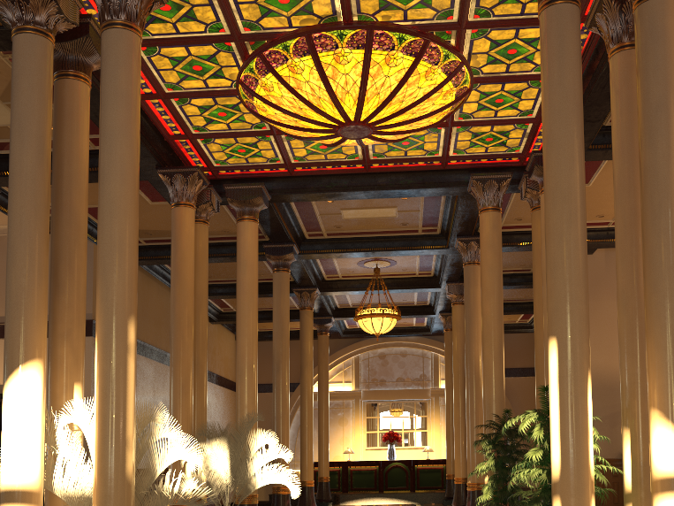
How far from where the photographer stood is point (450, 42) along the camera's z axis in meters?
9.40

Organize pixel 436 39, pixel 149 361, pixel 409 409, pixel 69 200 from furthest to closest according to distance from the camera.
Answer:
pixel 409 409 → pixel 149 361 → pixel 436 39 → pixel 69 200

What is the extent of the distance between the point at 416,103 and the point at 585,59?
6.76 ft

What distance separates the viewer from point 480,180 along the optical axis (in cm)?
1252

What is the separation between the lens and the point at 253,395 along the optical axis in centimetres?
1212

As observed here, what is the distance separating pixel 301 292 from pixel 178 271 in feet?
27.5

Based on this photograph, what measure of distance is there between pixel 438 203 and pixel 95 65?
769 cm

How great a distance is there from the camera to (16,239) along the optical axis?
7010mm

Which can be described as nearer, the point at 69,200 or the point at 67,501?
the point at 67,501

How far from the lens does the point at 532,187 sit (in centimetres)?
1240

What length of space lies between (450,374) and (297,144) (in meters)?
13.0

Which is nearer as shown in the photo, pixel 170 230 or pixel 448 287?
pixel 170 230

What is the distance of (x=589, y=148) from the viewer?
1170 cm

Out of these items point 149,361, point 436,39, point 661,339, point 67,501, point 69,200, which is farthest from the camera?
point 149,361

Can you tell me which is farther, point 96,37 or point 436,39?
point 436,39

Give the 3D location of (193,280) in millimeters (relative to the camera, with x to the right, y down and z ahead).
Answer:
(-2183, 440, 11958)

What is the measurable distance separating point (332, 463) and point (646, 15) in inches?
779

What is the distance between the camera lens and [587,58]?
9.65 m

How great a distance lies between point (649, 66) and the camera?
692cm

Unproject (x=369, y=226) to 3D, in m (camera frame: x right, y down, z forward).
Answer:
(0.66, -0.52, 16.13)

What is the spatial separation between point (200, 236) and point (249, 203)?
3.17 ft

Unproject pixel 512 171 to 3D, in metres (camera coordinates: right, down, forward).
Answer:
(2.87, -1.31, 13.01)

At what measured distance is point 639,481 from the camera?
6.75 m
